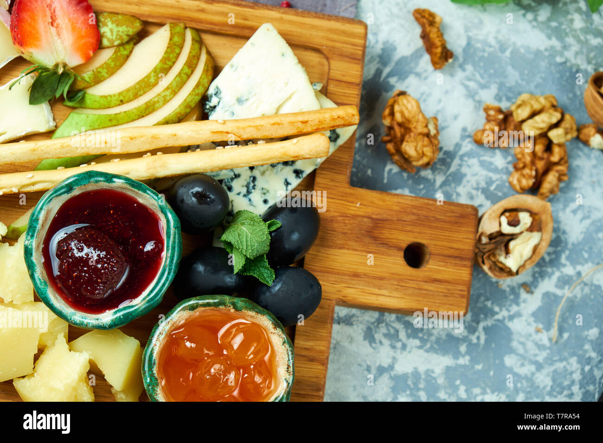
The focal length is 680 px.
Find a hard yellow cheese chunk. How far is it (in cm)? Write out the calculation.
Location: (57, 376)
Edge pixels: (17, 390), (89, 365)
Apparent span = √((89 - 17)² + (390 - 365)²) = 76 px
Physical span ≈ 3.2 cm
Depth = focal length · physical span / apparent span = 680 · 3.2 / 76 = 28.6 cm
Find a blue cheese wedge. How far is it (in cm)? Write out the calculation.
Location: (274, 174)
Edge pixels: (231, 204), (355, 126)
Apparent span = √((355 - 231)² + (204 - 126)²) = 146 px
Physical span ≈ 6.8 cm
Depth = focal length · physical span / apparent span = 680 · 6.8 / 146 = 31.7 cm
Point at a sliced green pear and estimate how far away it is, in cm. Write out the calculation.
Location: (161, 114)
Edge pixels: (35, 169), (213, 75)
Apparent span = √((213 - 35)² + (169 - 75)²) = 201 px
Physical span ≈ 9.1 cm
Depth = focal length · physical span / apparent span = 680 · 9.1 / 201 = 30.8 cm
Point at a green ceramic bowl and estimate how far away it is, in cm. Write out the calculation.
Location: (44, 224)
Edge pixels: (41, 198), (161, 300)
Apparent span = √((161 - 41)² + (300 - 198)²) = 157 px
Physical span ≈ 6.2 cm
Depth = focal length · physical span / apparent span = 680 · 6.2 / 157 = 26.9 cm
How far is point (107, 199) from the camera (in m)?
0.28
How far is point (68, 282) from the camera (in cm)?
27.3
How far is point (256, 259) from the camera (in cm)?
29.6
